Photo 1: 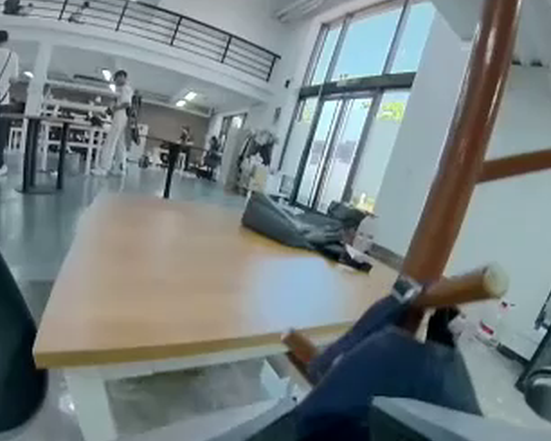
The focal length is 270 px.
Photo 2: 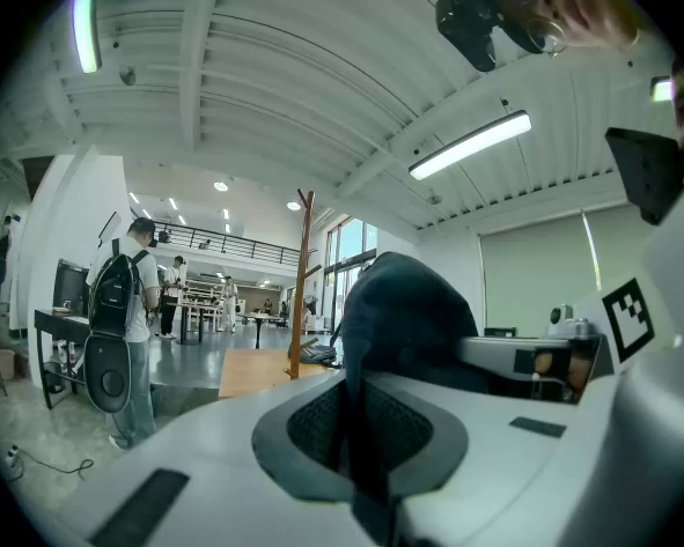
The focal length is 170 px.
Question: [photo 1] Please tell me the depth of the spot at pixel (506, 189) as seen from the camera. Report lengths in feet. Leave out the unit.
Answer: 7.1

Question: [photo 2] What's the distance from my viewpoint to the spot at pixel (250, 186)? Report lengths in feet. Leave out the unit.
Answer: 18.4

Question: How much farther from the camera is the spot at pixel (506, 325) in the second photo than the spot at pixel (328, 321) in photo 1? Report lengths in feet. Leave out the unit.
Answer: 4.9

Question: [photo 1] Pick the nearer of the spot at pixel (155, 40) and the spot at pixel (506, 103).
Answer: spot at pixel (506, 103)

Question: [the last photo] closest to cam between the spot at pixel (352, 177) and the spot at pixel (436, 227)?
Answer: spot at pixel (352, 177)

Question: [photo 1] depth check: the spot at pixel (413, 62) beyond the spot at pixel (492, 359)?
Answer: Yes.

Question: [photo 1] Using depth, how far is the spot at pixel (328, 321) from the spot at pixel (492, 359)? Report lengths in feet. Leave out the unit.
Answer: 8.7

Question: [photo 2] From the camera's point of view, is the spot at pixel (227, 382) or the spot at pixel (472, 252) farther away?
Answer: spot at pixel (472, 252)

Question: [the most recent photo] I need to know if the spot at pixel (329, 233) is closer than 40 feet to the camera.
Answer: Yes.

